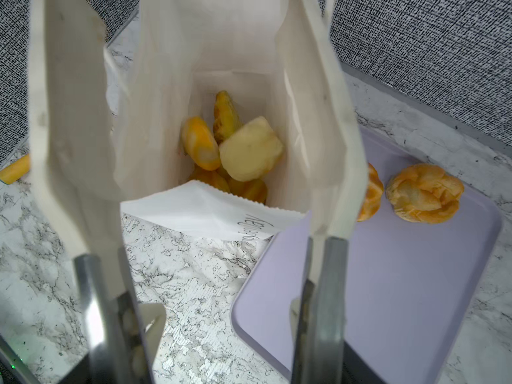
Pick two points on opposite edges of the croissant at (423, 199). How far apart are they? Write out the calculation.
True size ≈ 8.1 cm
Edge pixels: (422, 222), (427, 164)
Apparent size = √((427 - 422)² + (222 - 164)²) = 58 px
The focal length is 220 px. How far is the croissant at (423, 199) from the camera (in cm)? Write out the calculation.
Distance = focal length · true size / apparent size = 220 · 8.1 / 58 = 30.7 cm
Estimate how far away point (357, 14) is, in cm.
37.9
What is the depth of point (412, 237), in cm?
34.1
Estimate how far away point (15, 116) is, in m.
0.469
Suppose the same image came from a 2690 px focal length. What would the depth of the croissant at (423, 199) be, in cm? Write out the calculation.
Distance = focal length · true size / apparent size = 2690 · 8.1 / 58 = 375.7 cm
